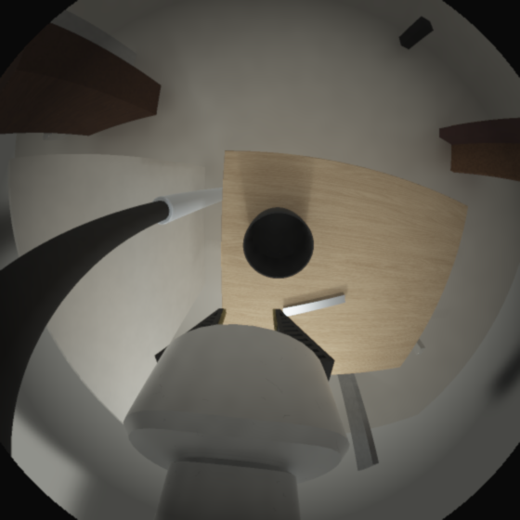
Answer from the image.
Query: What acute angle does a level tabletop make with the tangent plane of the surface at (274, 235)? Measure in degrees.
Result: 0 deg
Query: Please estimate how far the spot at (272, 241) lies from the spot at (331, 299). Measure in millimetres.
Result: 282mm
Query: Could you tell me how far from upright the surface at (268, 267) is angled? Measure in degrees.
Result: 1 deg
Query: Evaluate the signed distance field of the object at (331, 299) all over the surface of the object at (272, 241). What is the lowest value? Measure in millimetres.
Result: 172mm
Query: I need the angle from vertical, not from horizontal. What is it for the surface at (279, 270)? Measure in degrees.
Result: 1 deg
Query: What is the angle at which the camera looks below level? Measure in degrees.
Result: 68 deg
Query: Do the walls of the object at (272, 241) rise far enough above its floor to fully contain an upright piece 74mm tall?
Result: yes
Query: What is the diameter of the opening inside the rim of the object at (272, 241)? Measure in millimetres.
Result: 161mm
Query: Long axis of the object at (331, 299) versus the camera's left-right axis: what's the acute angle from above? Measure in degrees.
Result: 15 deg
